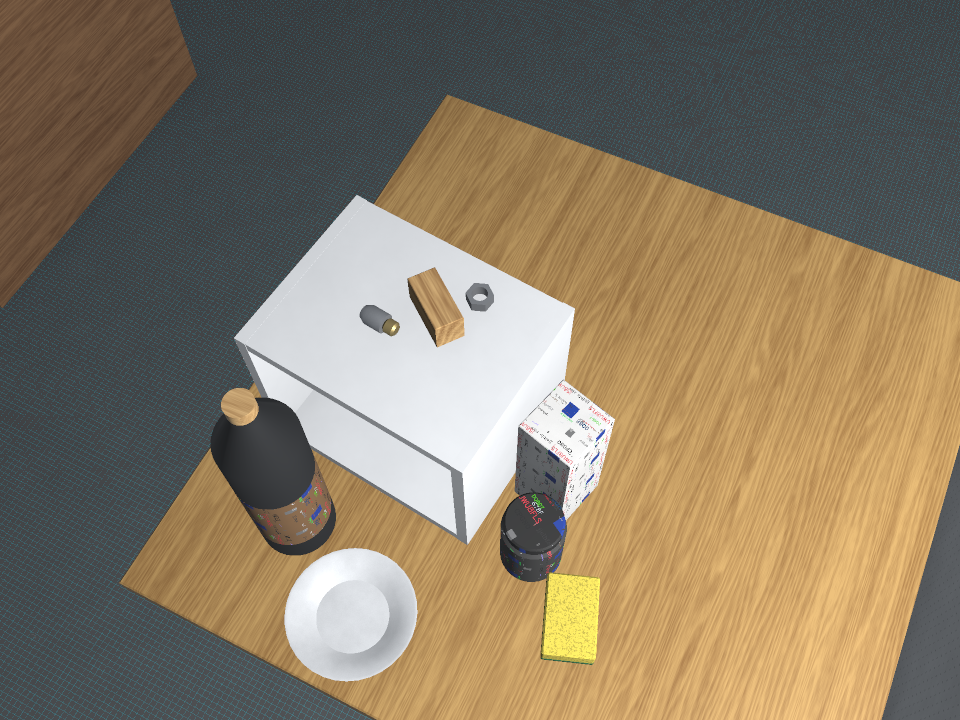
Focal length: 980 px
The camera is separated from the plug @ (x=379, y=320) by 99 cm.
Looking through the camera, the nut @ (x=479, y=290) is about 102 cm away.
Of the two, the box @ (x=562, y=448) and point (x=514, y=492), the farther is point (x=514, y=492).
Measured point to point, the plate @ (x=350, y=614) and the box @ (x=562, y=448) are 32 cm apart.
Of point (x=543, y=300) and point (x=345, y=710), the more remote from the camera is point (x=345, y=710).
The camera is separated from the plate @ (x=350, y=614) by 109 cm.
In the depth comparison of point (x=350, y=656) and point (x=601, y=61), the closer one is point (x=350, y=656).
